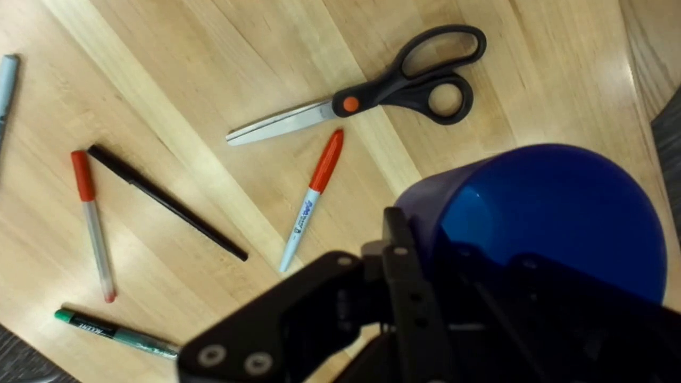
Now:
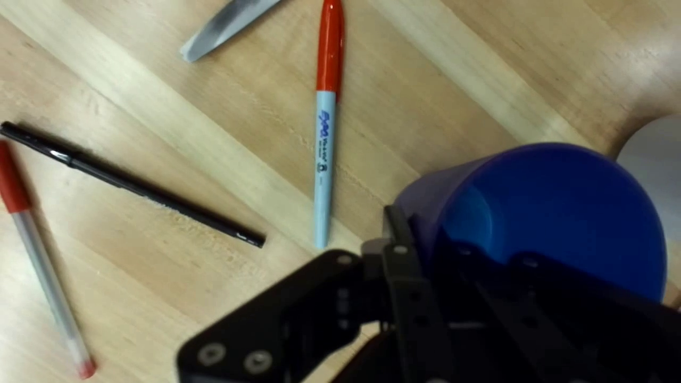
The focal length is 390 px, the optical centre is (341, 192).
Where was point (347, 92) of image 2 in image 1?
[329, 189]
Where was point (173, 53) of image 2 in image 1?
[221, 136]
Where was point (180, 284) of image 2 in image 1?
[185, 265]
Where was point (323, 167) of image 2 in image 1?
[298, 230]
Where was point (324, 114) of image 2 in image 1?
[309, 202]
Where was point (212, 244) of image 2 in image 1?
[212, 249]
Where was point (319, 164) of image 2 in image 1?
[296, 228]
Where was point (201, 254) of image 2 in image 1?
[204, 252]
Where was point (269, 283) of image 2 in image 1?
[243, 279]
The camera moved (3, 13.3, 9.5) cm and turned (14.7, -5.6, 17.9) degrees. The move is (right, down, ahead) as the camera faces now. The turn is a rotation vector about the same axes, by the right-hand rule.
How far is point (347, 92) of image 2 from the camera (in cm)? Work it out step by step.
Same point in image 1: (329, 189)
Lens distortion: small
Without the rotation = (329, 189) rotated by (-14.7, 5.6, -17.9) degrees = (383, 288)
Shift in y = 288 - 92 = 196 px
Pixels from centre = 288 - 192 = 96 px
Depth = (focal length * move down - pixels from centre * move ahead) / shift = (390 * 13.3 - 96 * 9.5) / 196 = (5187 - 912) / 196 = 4275 / 196 = 21.8 cm
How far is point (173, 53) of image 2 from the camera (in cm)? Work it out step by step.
Same point in image 1: (221, 136)
Lens distortion: small
Without the rotation = (221, 136) rotated by (-14.7, 5.6, -17.9) degrees = (265, 268)
Shift in y = 268 - 53 = 215 px
Pixels from centre = 268 - 192 = 76 px
Depth = (focal length * move down - pixels from centre * move ahead) / shift = (390 * 13.3 - 76 * 9.5) / 215 = (5187 - 722) / 215 = 4465 / 215 = 20.8 cm
